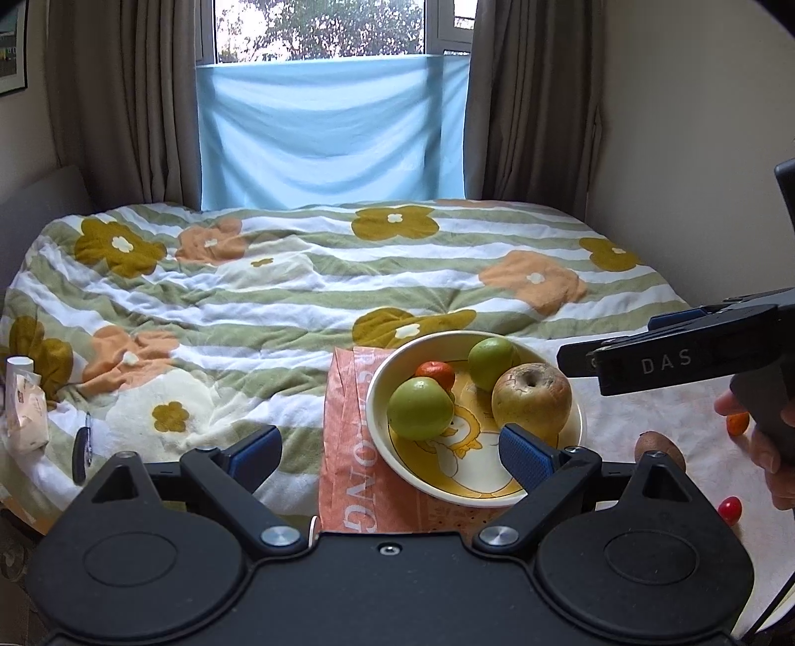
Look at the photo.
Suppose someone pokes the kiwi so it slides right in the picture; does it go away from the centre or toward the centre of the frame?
away from the centre
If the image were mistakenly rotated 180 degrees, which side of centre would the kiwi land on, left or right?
left
